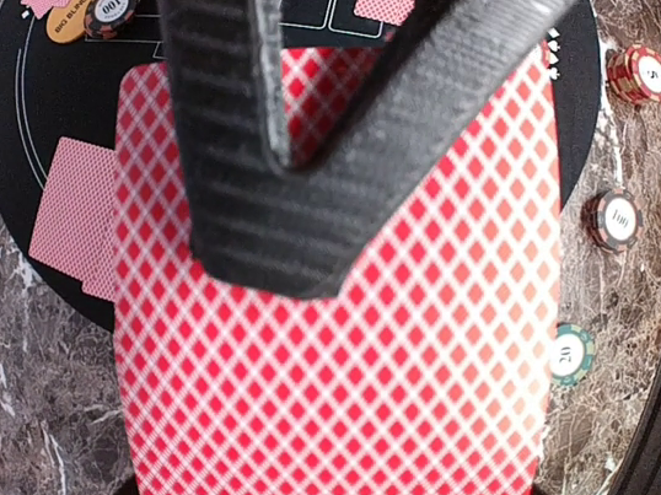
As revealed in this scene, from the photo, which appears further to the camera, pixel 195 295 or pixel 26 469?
pixel 26 469

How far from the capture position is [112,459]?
0.247 meters

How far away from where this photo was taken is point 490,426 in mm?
53

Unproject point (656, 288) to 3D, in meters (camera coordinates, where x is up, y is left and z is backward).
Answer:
(-0.031, -0.231, -0.236)

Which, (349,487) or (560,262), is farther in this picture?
(560,262)

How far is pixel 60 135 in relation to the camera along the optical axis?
24.6 cm

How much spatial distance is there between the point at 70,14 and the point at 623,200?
16.26 inches

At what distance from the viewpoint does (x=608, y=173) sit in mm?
238

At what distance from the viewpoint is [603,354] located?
0.237 meters

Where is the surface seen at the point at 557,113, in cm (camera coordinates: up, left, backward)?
(8.5, -14.8, -23.7)

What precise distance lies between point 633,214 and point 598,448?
0.543 ft

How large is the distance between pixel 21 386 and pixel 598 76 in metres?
0.478

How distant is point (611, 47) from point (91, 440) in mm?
472

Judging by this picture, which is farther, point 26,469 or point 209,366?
point 26,469

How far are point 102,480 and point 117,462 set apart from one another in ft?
0.084

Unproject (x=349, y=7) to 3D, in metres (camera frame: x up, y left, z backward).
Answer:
(0.153, -0.013, -0.241)

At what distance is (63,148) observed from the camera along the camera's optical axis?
245mm

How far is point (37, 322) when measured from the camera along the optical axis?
0.249 meters

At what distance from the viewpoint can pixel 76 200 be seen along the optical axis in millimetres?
244

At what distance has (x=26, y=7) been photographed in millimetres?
248

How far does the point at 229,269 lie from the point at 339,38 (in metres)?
0.236
